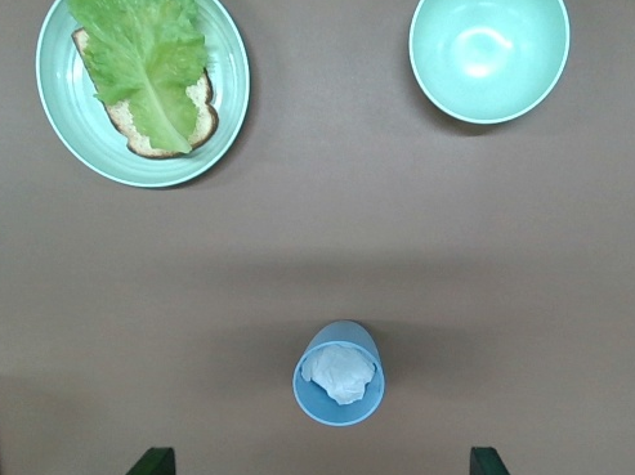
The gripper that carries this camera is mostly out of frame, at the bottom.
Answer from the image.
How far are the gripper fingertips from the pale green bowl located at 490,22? The gap is 428 mm.
